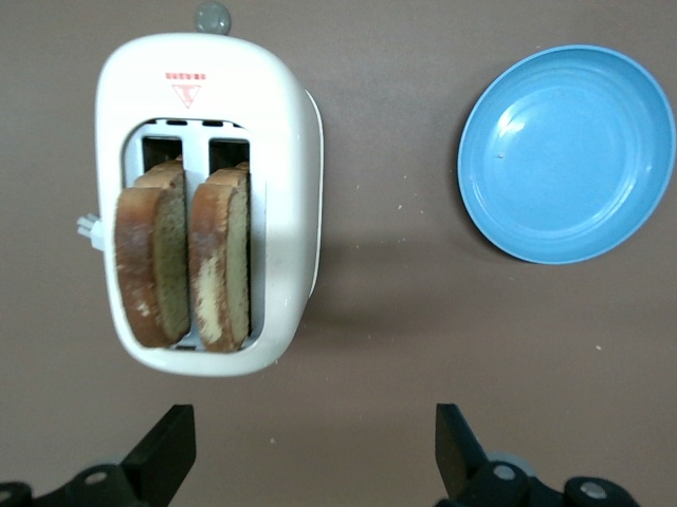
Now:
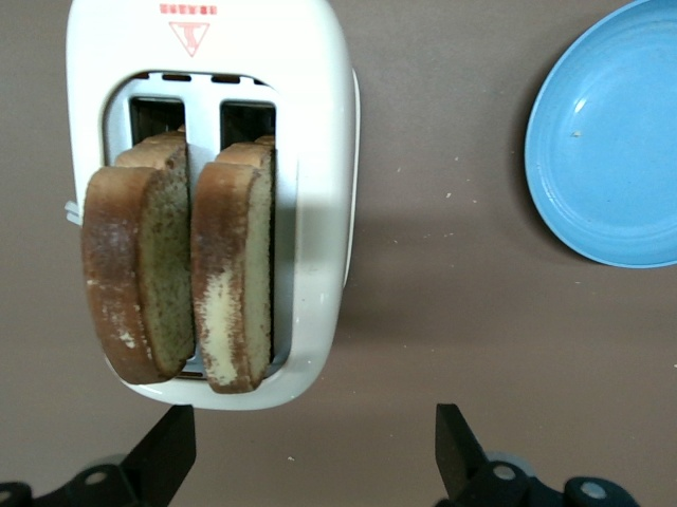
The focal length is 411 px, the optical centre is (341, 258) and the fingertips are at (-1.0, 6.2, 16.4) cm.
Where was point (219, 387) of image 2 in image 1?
[209, 345]
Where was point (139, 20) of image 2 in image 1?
[150, 84]
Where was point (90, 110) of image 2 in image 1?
[113, 147]
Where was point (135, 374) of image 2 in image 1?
[147, 338]
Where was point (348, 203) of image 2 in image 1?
[310, 214]
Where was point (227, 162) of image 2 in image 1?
[214, 183]
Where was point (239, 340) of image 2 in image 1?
[223, 306]
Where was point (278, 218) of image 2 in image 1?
[253, 225]
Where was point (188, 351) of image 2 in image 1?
[185, 327]
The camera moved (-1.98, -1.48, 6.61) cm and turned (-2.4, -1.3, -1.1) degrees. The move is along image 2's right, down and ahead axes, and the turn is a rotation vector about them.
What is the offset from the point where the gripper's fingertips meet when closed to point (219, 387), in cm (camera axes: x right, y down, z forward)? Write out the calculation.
In image 1: (209, 345)
Lens distortion: small
Corrected for the turn = (209, 345) rotated by (2.4, 1.3, 1.1) degrees = (219, 324)
Shift in y = 324 - 387 = -63 px
Pixels from centre = 324 - 258 = 66 px
Depth = (focal length * move down - pixels from centre * move ahead) / shift = (411 * (-1.48) - 66 * 6.61) / (-63) = (-608.28 - 436.26) / (-63) = -1044.54 / (-63) = 16.6 cm
Right of the camera = (x - centre x) * depth / focal length = (219 - 341) * 16.6 / 411 = -4.9 cm
Down from the camera = (y - centre y) * depth / focal length = (387 - 258) * 16.6 / 411 = 5.2 cm
Offset = (right, down, depth) - fingertips = (-4.9, 5.2, 16.6) - (-1.0, 6.2, 16.4) = (-3.9, -1.0, 0.2) cm
Between the fingers? maybe
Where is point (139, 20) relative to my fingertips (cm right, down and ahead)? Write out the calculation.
In image 1: (150, 84)
Lens distortion: small
Corrected for the turn = (150, 84) rotated by (2.4, 1.3, 1.1) degrees = (161, 62)
Shift in y = 62 - 20 = 42 px
Pixels from centre = 62 - 258 = -196 px
Depth = (focal length * move down - pixels from centre * move ahead) / shift = (411 * (-1.48) - (-196) * 6.61) / 42 = (-608.28 - (-1295.56)) / 42 = 687.28 / 42 = 16.4 cm
Right of the camera ≈ -8.2 cm
Down from the camera ≈ -9.6 cm
Offset = (right, down, depth) - fingertips = (-8.2, -9.6, 16.4) - (-1.0, 6.2, 16.4) = (-7.2, -15.8, 0.0) cm
Between the fingers? no
